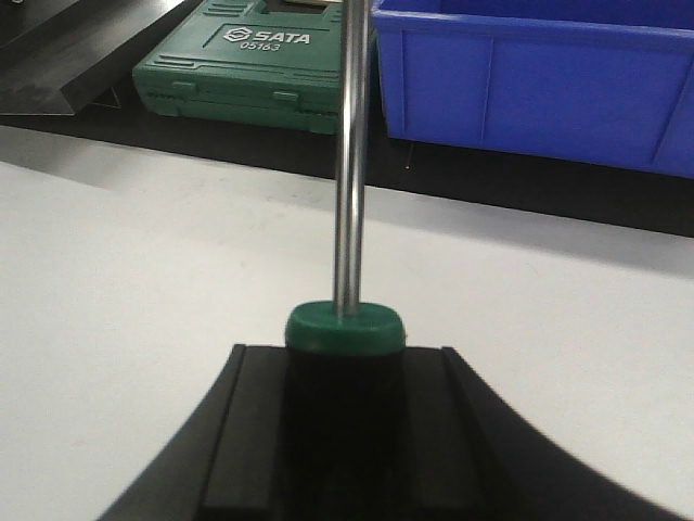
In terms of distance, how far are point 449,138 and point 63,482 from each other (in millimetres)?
549

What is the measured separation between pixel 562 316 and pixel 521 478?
0.517 meters

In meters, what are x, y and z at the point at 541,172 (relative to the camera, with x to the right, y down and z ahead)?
(0.238, -0.086, 0.658)

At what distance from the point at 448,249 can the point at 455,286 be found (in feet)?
0.180

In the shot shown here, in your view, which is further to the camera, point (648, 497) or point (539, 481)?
point (648, 497)

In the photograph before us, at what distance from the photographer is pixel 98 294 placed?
0.621 metres

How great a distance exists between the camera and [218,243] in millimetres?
664

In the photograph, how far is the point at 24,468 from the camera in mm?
482

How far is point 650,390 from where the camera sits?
48.2cm

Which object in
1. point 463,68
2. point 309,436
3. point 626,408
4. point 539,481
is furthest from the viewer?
point 463,68

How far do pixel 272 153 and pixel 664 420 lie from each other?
21.69 inches

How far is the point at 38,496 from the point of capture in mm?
463

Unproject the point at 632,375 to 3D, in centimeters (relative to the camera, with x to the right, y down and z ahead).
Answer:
(26.0, 12.0, 49.4)

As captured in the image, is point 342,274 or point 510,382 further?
point 510,382

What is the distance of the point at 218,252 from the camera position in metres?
0.653

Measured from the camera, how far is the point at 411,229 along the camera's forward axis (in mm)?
651

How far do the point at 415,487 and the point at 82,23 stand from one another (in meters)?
1.202

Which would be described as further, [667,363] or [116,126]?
[116,126]

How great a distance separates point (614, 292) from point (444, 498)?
21.93 inches

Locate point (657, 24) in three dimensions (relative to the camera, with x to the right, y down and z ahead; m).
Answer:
(0.451, -0.317, 0.787)

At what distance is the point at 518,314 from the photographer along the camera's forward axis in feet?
1.811

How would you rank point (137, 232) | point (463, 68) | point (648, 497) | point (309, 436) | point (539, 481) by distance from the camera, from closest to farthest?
point (539, 481) → point (309, 436) → point (648, 497) → point (463, 68) → point (137, 232)

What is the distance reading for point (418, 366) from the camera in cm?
10.7
